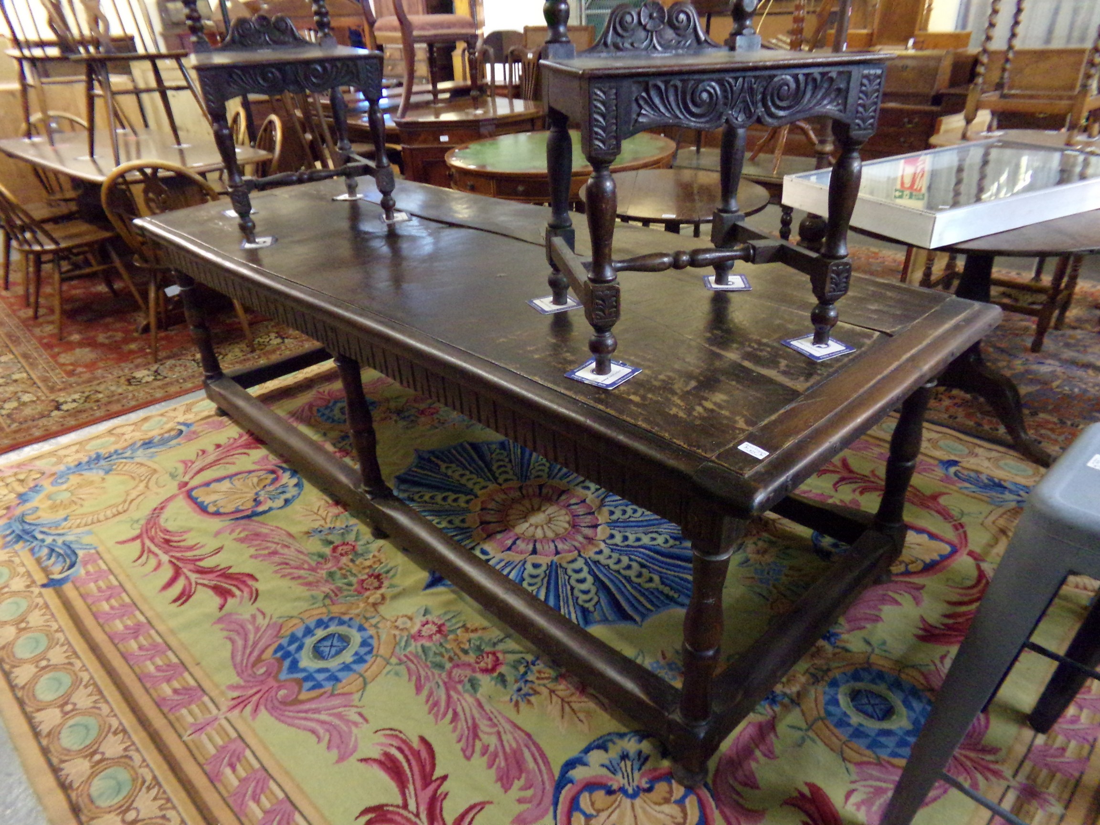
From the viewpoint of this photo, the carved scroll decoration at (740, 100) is 1.47 m away.
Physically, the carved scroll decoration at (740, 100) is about 0.43 m in length.
